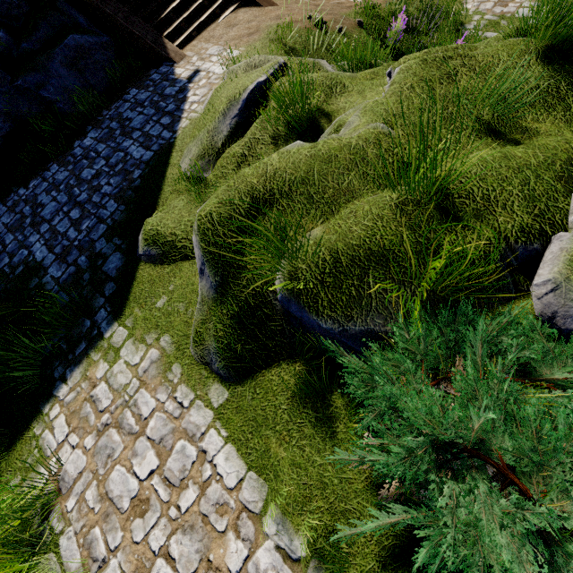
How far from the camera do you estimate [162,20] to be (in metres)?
7.70

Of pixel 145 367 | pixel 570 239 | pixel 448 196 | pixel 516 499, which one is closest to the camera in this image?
pixel 516 499

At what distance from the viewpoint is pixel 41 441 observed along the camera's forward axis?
12.1 feet

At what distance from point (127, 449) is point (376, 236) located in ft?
11.6

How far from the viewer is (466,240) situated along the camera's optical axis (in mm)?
2559

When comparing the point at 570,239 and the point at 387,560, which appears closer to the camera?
the point at 387,560

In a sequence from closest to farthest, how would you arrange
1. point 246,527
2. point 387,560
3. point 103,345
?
point 387,560
point 246,527
point 103,345

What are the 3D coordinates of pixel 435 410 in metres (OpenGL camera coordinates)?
(0.92, -0.76, -1.76)

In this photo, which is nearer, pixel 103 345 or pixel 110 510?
pixel 110 510

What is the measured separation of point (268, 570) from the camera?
232 centimetres

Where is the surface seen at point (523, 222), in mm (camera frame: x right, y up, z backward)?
(2141, 579, -2590)

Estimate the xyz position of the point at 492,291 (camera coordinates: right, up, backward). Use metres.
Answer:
(1.85, -0.04, -2.56)

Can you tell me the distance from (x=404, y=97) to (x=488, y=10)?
7963 mm

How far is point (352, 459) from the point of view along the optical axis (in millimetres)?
1926

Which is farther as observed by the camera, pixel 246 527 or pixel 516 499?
pixel 246 527

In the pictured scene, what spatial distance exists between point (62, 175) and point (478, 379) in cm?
854

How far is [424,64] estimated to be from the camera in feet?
11.9

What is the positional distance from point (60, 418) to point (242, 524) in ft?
9.45

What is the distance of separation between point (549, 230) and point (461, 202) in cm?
76

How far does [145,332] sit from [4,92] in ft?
24.8

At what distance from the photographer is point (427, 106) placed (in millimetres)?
3352

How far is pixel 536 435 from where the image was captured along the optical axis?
1.65 m

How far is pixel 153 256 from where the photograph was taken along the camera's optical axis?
4.50 metres
